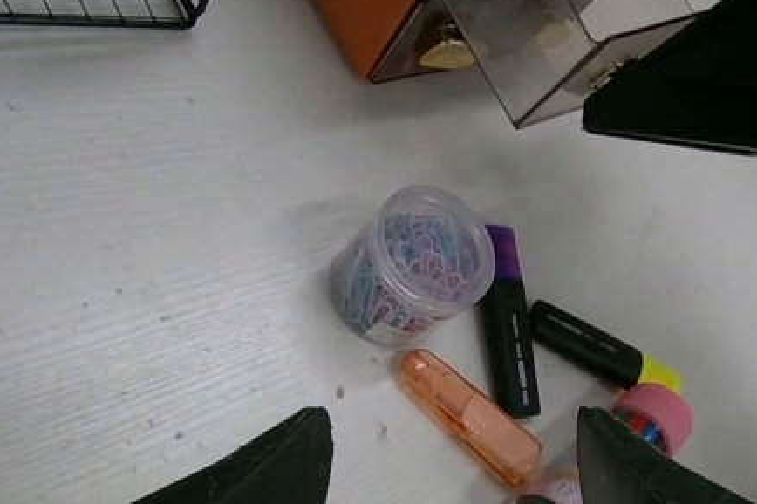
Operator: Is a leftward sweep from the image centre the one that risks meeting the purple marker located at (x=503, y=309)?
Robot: no
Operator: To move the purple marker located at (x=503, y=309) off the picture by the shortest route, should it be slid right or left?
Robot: right
